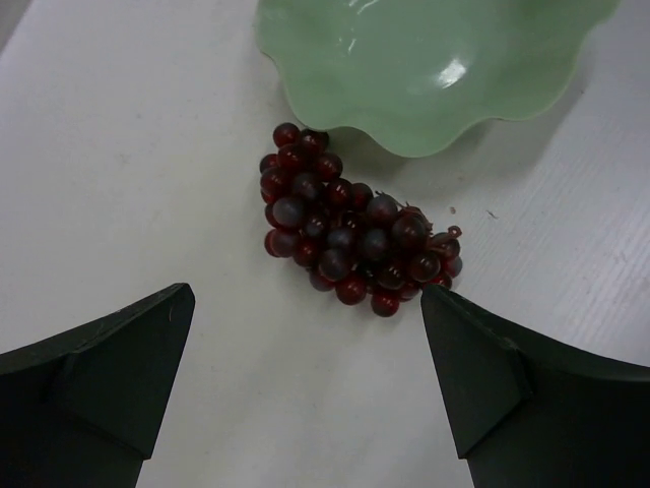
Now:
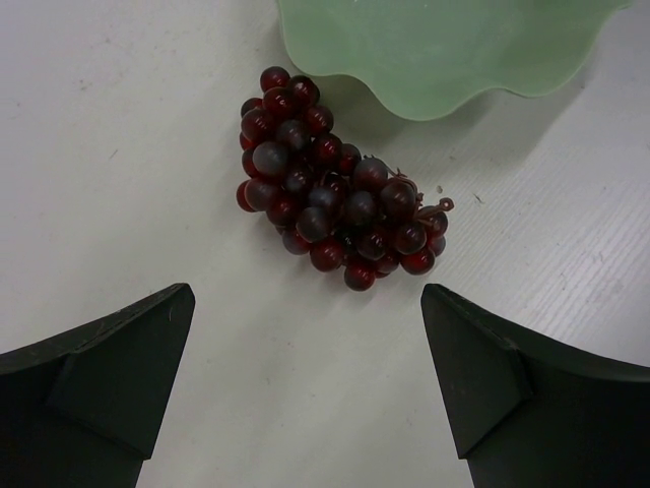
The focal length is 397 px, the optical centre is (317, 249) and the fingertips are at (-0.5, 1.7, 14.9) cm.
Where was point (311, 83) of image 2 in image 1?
[318, 134]
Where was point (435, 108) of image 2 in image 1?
[433, 142]
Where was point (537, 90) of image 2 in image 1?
[529, 112]
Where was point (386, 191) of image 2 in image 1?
[397, 226]
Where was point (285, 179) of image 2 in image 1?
[305, 226]
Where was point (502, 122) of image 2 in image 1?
[505, 138]
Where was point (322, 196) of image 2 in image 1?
[340, 236]
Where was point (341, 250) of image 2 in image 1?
[363, 284]
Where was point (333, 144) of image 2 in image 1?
[344, 188]
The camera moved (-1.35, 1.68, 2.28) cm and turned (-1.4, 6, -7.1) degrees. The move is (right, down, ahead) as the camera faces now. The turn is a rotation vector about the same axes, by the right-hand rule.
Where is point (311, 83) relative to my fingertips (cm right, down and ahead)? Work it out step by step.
Match in image 1: (318, 134)
Lens distortion: small
Corrected for the turn = (318, 134) rotated by (1.4, -6, 7.1) degrees = (291, 121)
Shift in y = 121 − 83 = 38 px
Pixels from centre = 121 − 249 = -128 px
Depth = (focal length × move down − pixels from centre × move ahead) ÷ shift = (397 × 1.68 − (-128) × 2.28) ÷ 38 = (666.96 − (-291.84)) ÷ 38 = 958.8 ÷ 38 = 25.2 cm
Right of the camera = (x − centre x) × depth ÷ focal length = (311 − 317) × 25.2 ÷ 397 = -0.4 cm
Down from the camera = (y − centre y) × depth ÷ focal length = (83 − 249) × 25.2 ÷ 397 = -10.5 cm
Offset = (right, down, depth) − fingertips = (-0.4, -10.5, 25.2) − (-0.5, 1.7, 14.9) = (0.1, -12.2, 10.3) cm
Would closing now pinch that exact spot? no
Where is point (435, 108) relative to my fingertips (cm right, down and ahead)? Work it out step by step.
Match in image 1: (433, 142)
Lens distortion: small
Corrected for the turn = (433, 142) rotated by (1.4, -6, 7.1) degrees = (402, 147)
Shift in y = 147 − 108 = 39 px
Pixels from centre = 147 − 249 = -102 px
Depth = (focal length × move down − pixels from centre × move ahead) ÷ shift = (397 × 1.68 − (-102) × 2.28) ÷ 39 = (666.96 − (-232.56)) ÷ 39 = 899.52 ÷ 39 = 23.1 cm
Right of the camera = (x − centre x) × depth ÷ focal length = (435 − 317) × 23.1 ÷ 397 = 6.9 cm
Down from the camera = (y − centre y) × depth ÷ focal length = (108 − 249) × 23.1 ÷ 397 = -8.2 cm
Offset = (right, down, depth) − fingertips = (6.9, -8.2, 23.1) − (-0.5, 1.7, 14.9) = (7.4, -9.9, 8.2) cm
Would closing now pinch that exact spot? no
